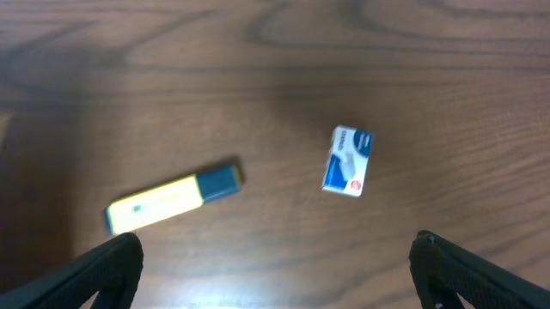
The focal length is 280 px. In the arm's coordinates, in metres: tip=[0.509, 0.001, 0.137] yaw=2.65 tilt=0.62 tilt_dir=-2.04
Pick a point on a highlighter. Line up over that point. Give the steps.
Highlighter: pixel (172, 199)
Going straight down, the gripper lands at: (275, 226)
Error right in the picture ~ -0.084 m
Error up in the picture ~ 0.022 m
Picture right, in the arm's axes = (cos(yaw), sin(yaw)) = (cos(2.65), sin(2.65)) = (-0.882, 0.472)
Picture up, in the arm's axes = (-sin(yaw), cos(yaw)) = (-0.472, -0.882)
Move = error right * picture right + error up * picture up = -0.084 * (-0.882, 0.472) + 0.022 * (-0.472, -0.882) = (0.064, -0.059) m
Target = tip + move = (0.509, 0.001) + (0.064, -0.059) = (0.573, -0.058) m
Length of the move = sqrt(0.064**2 + (-0.059)**2) = 0.087 m
Lined up before moving (within 0.02 m)? 0.087 >= 0.02, so no
